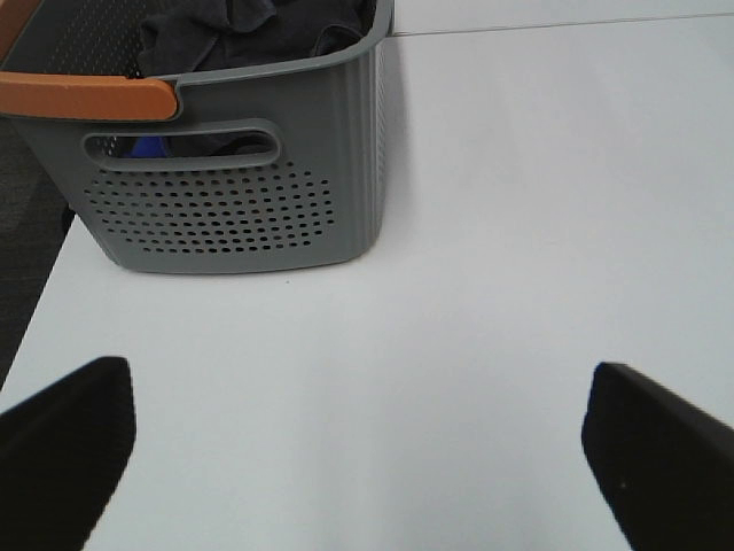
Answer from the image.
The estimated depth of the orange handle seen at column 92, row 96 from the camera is 31.6cm.
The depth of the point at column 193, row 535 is 34.4cm.
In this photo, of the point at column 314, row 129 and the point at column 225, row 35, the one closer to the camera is the point at column 314, row 129.
